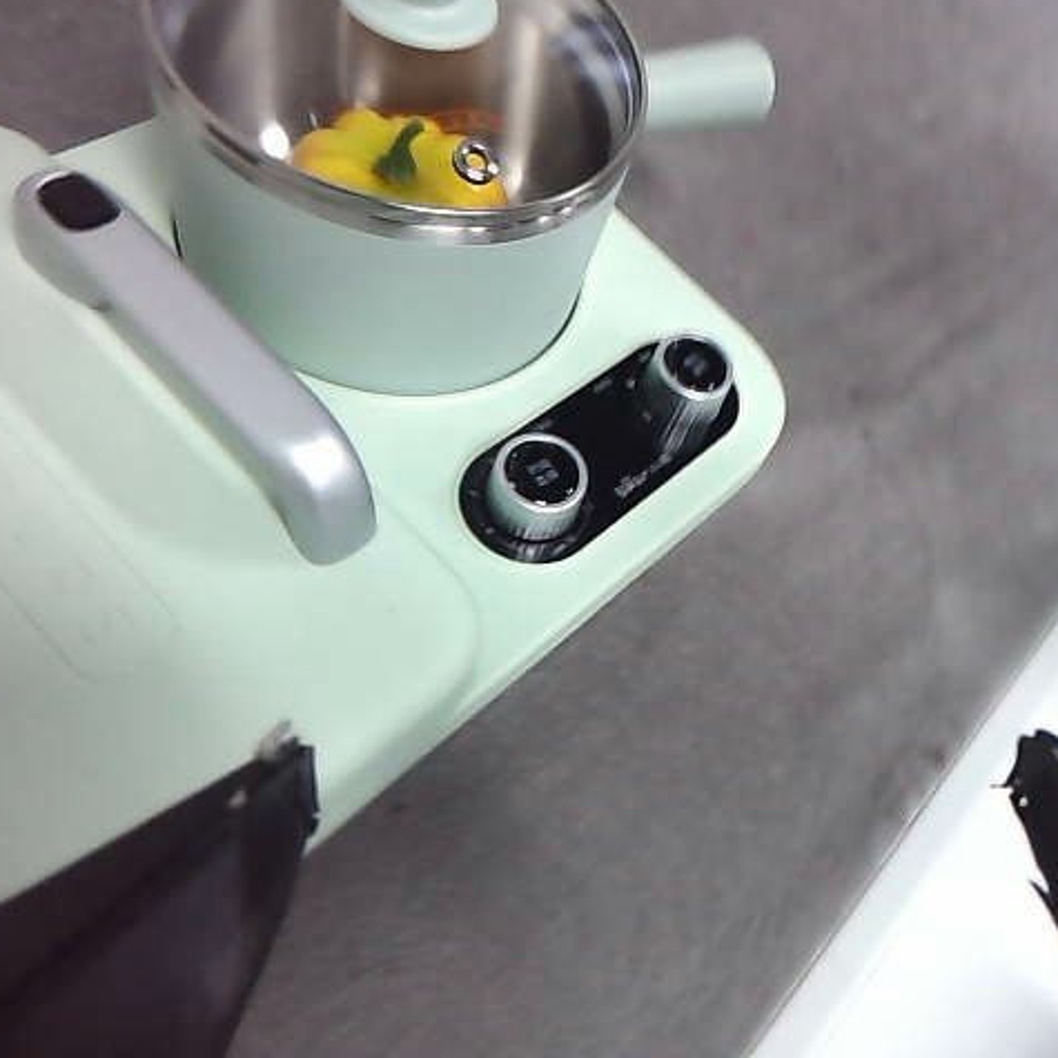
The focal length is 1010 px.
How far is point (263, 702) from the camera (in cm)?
27.7
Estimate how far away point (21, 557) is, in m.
0.272
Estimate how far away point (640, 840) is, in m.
0.376
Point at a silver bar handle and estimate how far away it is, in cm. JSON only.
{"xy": [206, 357], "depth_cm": 27.8}
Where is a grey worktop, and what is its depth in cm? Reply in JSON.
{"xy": [943, 390], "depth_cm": 54.1}
